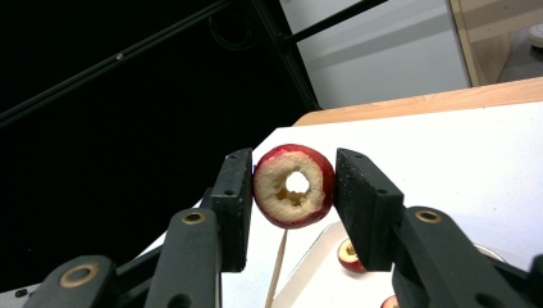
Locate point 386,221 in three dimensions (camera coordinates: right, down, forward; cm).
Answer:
(2.8, 1.7, 6.9)

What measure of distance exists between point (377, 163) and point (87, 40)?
1071 mm

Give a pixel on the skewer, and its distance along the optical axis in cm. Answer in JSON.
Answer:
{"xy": [278, 270], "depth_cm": 28.5}

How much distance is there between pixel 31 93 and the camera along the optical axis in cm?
89.7

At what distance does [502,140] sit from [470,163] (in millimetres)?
41

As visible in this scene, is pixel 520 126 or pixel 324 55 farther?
pixel 324 55

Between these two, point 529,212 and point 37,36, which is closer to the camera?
point 529,212

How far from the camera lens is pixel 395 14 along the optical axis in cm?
131.5

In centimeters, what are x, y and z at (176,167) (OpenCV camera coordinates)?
(-40.8, 5.9, 119.6)

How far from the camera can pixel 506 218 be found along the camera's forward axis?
0.697 ft

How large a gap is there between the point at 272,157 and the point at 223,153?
1254 mm

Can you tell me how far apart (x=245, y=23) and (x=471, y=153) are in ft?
4.164

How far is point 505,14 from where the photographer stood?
1081 mm

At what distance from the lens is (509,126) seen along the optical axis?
28.7 centimetres

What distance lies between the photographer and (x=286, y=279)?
0.909 ft

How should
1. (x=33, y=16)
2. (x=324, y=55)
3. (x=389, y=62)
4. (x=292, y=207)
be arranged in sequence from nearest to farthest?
(x=292, y=207)
(x=33, y=16)
(x=389, y=62)
(x=324, y=55)

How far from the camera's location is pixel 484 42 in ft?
4.073

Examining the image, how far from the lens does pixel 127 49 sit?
3.406ft
